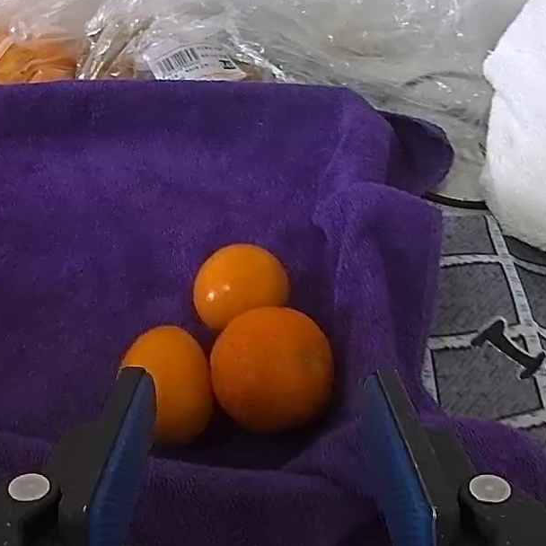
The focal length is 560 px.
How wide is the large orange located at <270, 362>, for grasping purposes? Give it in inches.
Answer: Probably around 1.5 inches.
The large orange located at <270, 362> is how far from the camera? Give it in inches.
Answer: It's 6.3 inches away.
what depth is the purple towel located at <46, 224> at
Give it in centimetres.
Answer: 25.1 centimetres or so.
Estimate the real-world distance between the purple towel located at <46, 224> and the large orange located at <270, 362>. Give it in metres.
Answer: approx 0.146 metres
